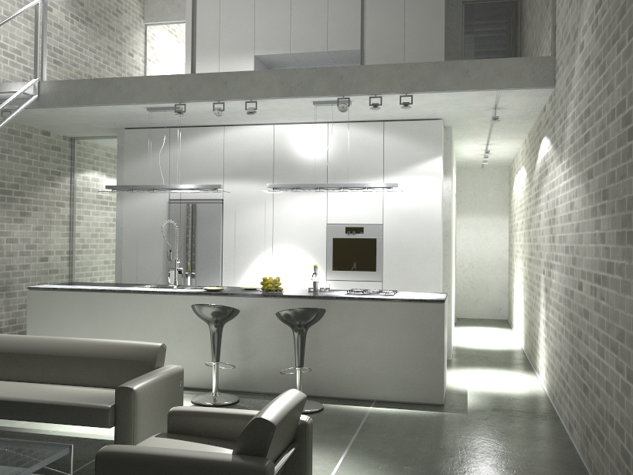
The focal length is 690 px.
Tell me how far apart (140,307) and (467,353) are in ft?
15.3

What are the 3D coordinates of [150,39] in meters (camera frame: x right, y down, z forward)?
(-3.02, -3.60, 12.32)

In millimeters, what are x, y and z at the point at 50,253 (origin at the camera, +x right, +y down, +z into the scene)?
(-3750, 223, 9570)

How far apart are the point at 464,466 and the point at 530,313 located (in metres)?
4.60

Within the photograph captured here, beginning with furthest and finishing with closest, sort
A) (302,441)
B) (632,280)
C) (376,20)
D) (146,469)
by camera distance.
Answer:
(376,20)
(302,441)
(632,280)
(146,469)

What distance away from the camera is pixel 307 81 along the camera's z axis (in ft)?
23.2

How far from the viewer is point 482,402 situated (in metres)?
6.55

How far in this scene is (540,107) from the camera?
7593 millimetres

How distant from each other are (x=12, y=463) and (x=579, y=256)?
4026 mm

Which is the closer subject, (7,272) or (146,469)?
(146,469)

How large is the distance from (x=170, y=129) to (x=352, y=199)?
8.57ft

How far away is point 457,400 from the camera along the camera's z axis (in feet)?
21.8

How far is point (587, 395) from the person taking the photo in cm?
474

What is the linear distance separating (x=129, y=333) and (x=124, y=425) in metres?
2.64

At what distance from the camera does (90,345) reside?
5326 millimetres

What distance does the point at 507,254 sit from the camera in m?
13.6

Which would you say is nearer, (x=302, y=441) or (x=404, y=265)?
(x=302, y=441)

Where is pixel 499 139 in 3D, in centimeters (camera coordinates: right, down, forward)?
(264, -141, 996)

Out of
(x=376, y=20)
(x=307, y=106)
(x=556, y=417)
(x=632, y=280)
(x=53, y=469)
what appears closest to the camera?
(x=632, y=280)

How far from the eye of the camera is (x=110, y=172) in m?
9.91

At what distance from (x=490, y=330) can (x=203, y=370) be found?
648cm

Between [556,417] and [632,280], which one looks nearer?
[632,280]

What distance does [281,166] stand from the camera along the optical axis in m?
8.68
